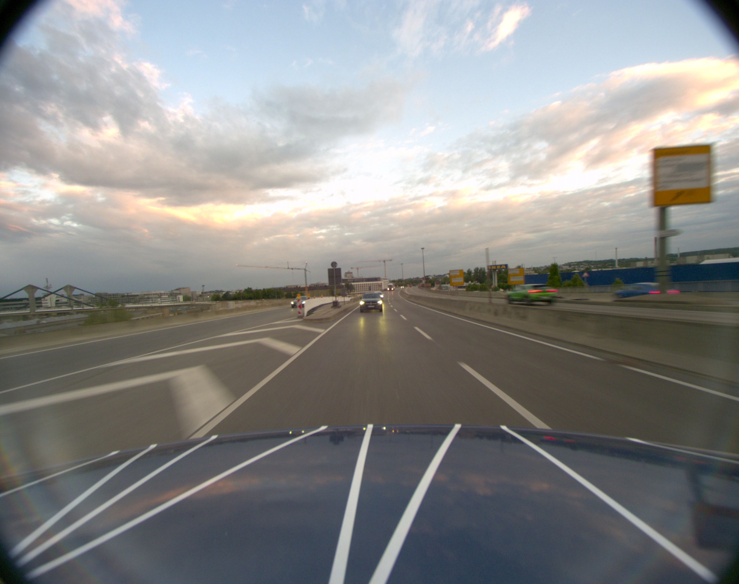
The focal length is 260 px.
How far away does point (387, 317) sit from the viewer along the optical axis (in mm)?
18876

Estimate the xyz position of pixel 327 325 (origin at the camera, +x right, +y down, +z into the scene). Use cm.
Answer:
(-230, 163, 1379)

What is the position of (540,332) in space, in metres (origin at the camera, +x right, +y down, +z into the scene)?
(5.93, 1.30, 9.05)

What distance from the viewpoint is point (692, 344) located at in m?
4.74

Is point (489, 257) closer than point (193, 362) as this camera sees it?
No

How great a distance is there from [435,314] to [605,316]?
9853mm

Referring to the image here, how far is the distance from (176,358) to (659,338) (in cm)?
1177

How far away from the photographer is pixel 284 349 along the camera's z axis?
8.18 meters

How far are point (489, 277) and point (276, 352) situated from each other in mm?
10806

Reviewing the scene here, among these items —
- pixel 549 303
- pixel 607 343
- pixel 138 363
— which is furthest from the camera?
pixel 549 303

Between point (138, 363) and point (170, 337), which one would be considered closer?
point (138, 363)

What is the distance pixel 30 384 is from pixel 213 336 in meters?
5.81

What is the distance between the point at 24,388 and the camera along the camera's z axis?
5302mm

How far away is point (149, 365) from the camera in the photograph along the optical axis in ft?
21.8

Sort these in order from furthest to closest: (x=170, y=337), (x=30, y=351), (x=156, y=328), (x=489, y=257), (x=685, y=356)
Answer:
(x=156, y=328), (x=489, y=257), (x=170, y=337), (x=30, y=351), (x=685, y=356)

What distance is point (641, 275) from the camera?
2167 inches

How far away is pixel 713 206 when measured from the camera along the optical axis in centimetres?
1321

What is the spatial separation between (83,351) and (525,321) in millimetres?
15971

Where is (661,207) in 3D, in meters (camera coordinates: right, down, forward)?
(15.00, -4.53, 13.40)

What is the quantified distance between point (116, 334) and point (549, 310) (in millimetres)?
24270

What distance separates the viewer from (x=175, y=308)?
19.8 metres

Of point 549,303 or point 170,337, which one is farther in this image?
point 549,303

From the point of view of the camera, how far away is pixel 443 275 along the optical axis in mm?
58513
